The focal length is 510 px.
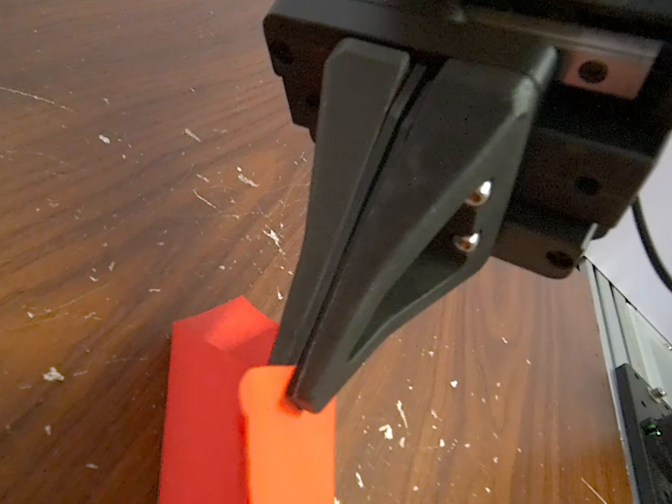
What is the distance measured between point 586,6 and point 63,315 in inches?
6.20

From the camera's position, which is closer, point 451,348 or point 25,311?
point 25,311

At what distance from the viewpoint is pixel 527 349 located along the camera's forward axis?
39.9cm

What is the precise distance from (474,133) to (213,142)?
0.193m

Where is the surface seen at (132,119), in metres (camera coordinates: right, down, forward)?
(-0.100, -0.059, 0.249)

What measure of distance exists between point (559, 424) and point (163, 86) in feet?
1.034

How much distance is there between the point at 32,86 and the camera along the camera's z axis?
21.6 cm

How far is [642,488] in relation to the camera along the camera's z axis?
14.93 inches

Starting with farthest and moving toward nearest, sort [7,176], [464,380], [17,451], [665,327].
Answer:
[665,327] → [464,380] → [7,176] → [17,451]

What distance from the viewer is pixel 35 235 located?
16.8 cm

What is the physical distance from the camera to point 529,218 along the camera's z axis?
16.2cm

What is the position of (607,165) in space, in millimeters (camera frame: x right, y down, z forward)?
(64, -18, 145)

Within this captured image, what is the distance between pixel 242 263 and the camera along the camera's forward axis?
0.235 m

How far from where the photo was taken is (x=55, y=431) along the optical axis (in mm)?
130

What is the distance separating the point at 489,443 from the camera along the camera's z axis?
28.3cm

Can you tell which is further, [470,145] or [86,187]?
[86,187]

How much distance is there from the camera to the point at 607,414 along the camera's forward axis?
42.4 centimetres

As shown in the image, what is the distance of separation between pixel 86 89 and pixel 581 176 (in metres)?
0.208

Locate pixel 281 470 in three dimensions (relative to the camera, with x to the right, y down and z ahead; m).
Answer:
(-0.012, 0.045, 0.107)

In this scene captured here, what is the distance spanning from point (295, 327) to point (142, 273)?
96mm

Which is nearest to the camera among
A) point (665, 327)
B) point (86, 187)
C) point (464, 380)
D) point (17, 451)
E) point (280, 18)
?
point (17, 451)

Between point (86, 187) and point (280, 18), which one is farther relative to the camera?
point (86, 187)

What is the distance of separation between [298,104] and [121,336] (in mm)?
92
